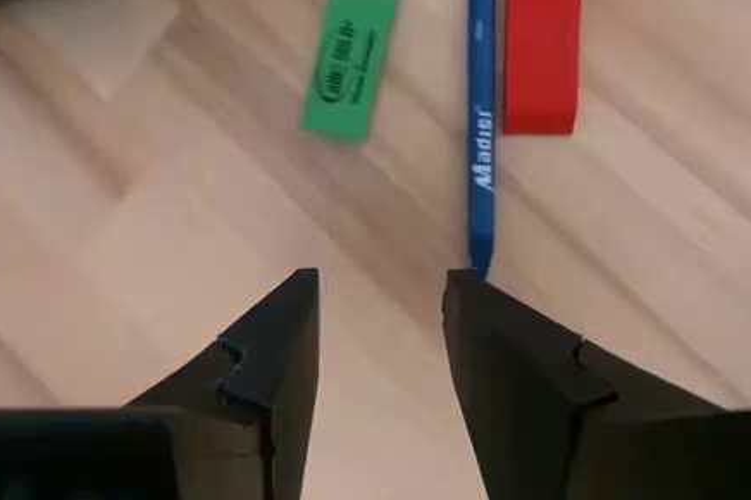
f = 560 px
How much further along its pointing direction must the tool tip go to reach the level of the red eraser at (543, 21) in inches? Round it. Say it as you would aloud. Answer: Three inches
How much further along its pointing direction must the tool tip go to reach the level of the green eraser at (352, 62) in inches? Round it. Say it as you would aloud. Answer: Three inches
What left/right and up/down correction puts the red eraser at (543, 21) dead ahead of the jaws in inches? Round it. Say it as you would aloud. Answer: Right by two inches, up by two inches
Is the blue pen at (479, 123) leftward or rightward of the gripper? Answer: Right
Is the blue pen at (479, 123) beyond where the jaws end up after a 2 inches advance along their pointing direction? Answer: Yep
